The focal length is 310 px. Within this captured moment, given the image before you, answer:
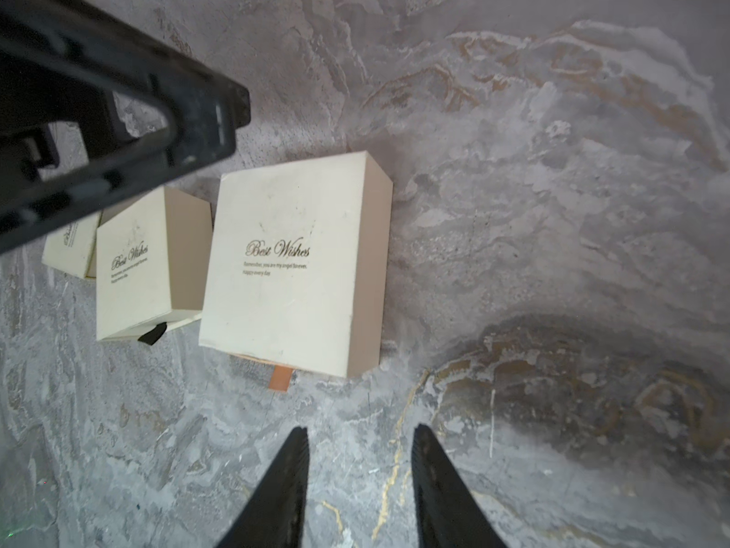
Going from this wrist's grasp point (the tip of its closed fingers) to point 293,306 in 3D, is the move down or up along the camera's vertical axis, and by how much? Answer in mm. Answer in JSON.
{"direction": "up", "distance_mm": 36}

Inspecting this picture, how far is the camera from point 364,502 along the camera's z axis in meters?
0.152

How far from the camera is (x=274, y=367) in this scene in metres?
0.185

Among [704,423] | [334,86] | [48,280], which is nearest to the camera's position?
[704,423]

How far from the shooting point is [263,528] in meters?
0.061

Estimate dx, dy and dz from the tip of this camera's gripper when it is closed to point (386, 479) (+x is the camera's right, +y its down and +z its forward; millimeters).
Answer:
(10, 43, 53)

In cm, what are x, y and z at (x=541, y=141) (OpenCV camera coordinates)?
(8.0, -5.6, 13.8)

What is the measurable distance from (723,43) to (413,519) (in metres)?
0.219

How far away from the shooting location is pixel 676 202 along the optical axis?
0.382 feet

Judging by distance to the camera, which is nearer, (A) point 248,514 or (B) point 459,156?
(A) point 248,514

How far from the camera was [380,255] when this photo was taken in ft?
0.503

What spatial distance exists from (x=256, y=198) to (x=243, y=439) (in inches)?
5.36

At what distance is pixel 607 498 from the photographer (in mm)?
115

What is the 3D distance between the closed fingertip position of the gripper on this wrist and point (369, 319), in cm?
5.7

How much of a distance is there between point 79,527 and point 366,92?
0.379 meters

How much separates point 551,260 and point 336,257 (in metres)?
0.093

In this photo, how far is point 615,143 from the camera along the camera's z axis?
126 mm

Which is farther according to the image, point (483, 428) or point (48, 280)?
point (48, 280)

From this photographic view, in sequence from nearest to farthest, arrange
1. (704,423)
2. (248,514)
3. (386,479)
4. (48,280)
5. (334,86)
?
(248,514)
(704,423)
(386,479)
(334,86)
(48,280)

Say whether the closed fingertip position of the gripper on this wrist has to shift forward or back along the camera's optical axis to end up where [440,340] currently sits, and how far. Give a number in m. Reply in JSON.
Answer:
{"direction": "forward", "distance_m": 0.050}

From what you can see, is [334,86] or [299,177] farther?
[334,86]

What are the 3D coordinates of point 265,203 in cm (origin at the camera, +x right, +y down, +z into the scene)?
(-5.2, -3.4, 15.7)

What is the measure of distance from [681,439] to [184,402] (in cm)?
26.1

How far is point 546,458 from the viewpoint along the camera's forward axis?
12.4 centimetres

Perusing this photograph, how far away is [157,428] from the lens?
223 millimetres

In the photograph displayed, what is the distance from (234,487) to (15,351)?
35.0 centimetres

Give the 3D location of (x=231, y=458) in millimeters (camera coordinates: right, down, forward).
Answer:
(-83, 107, 190)
